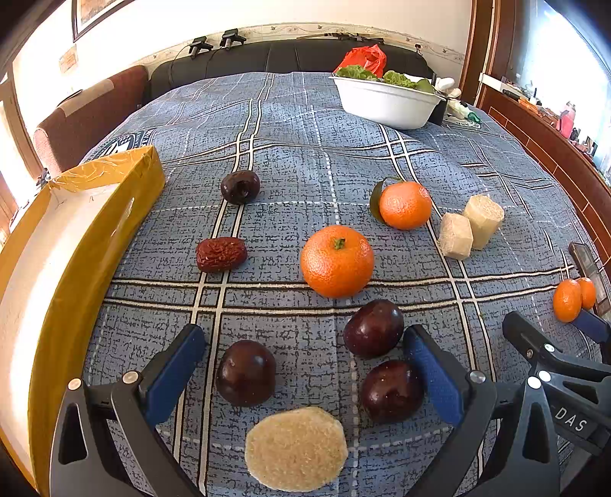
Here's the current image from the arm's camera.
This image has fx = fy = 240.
Vertical direction in the photo, the orange seen at (336, 256) to the red bag seen at (376, 61): up.
Since the orange seen at (336, 256) won't move, the pale peeled chunk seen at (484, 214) must go to the left in the image to meet it.
In image terms, the vertical direction the red bag seen at (376, 61) must move to reach the pale peeled chunk is down.
the depth move for the red bag seen at (376, 61) to reach the orange seen at (336, 256), relative to the camera, is closer
the depth move for the pale peeled chunk to reach the red bag seen at (376, 61), relative to the camera, is farther
